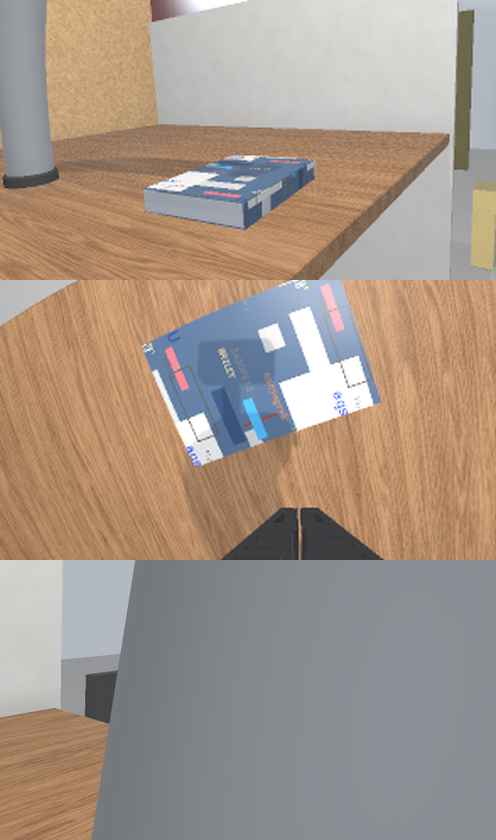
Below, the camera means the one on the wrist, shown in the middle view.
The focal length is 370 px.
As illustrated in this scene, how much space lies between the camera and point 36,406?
483 millimetres

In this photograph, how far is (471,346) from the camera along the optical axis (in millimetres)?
377

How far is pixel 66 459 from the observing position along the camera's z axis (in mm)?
499

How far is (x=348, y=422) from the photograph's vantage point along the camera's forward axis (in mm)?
426

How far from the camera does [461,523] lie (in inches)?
17.18

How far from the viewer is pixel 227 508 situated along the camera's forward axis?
48.0 cm

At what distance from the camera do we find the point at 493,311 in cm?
36.1

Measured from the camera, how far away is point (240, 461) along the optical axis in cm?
45.9

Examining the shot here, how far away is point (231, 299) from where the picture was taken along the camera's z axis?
409 millimetres

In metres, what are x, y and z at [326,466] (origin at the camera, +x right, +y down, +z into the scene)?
(0.097, 0.057, 0.444)

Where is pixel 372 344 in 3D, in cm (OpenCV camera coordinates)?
(13.8, -8.8, 39.8)

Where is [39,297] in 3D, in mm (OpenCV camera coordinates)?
(-807, -482, 1223)
